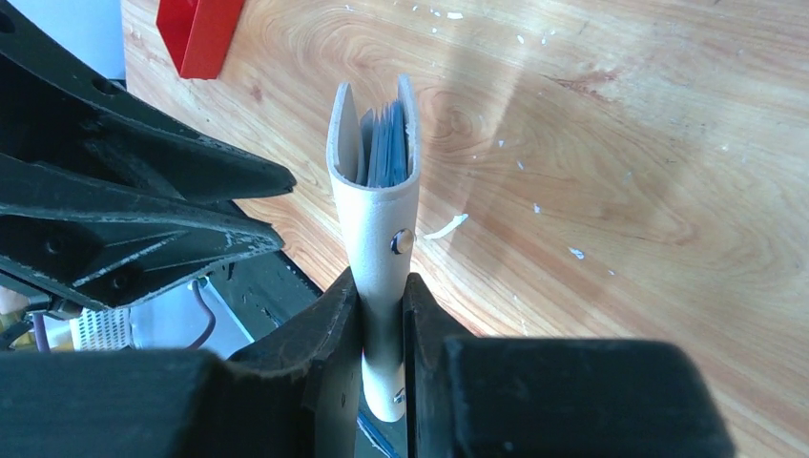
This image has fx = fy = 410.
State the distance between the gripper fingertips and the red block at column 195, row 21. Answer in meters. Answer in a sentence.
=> It's 0.283 meters.
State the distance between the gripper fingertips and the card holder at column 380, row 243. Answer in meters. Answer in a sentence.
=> It's 0.053 meters.
